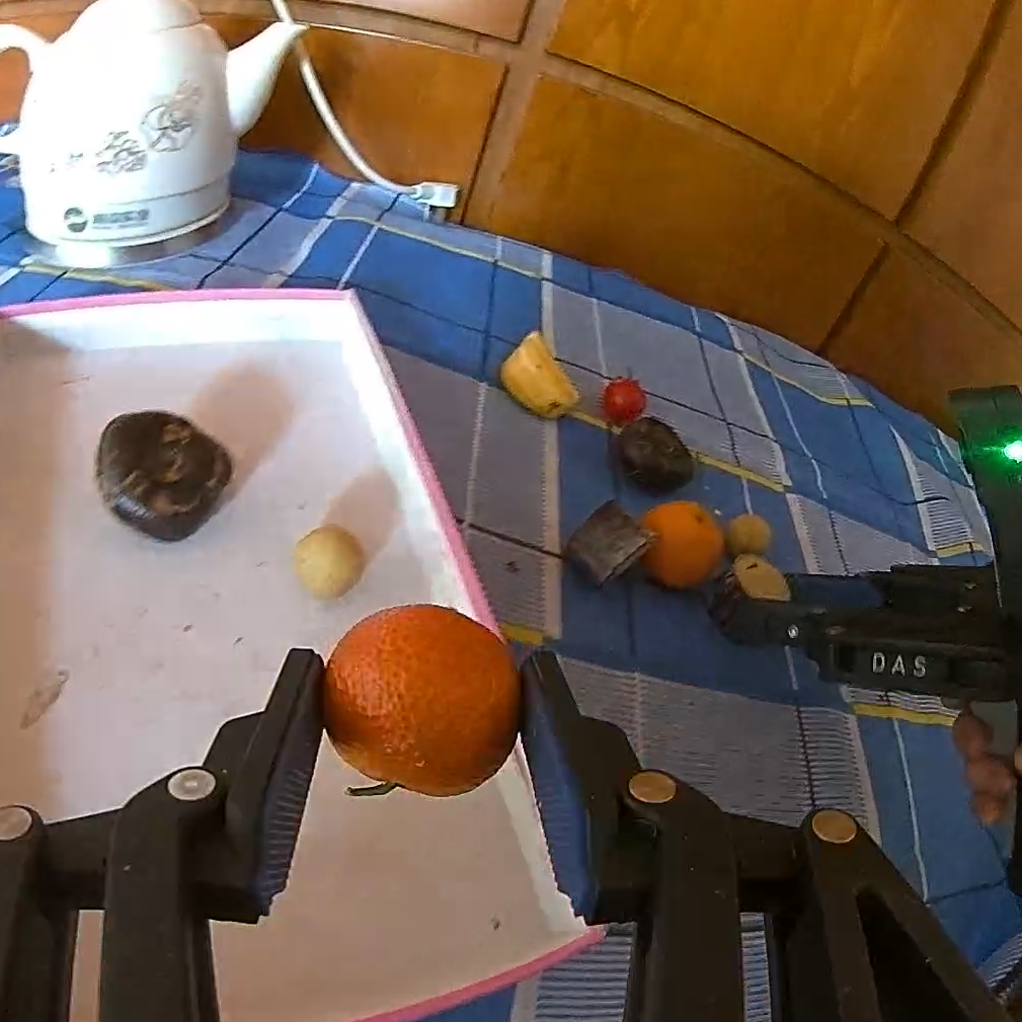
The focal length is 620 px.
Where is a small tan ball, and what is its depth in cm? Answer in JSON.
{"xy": [328, 562], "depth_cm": 20.5}
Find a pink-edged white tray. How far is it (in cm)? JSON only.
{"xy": [19, 689], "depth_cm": 16.4}
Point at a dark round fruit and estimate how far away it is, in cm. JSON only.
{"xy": [163, 473], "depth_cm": 20.4}
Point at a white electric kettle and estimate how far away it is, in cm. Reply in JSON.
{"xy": [131, 131], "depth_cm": 27.8}
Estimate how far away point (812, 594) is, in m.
0.249
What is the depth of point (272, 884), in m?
0.069
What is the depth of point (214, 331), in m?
0.292
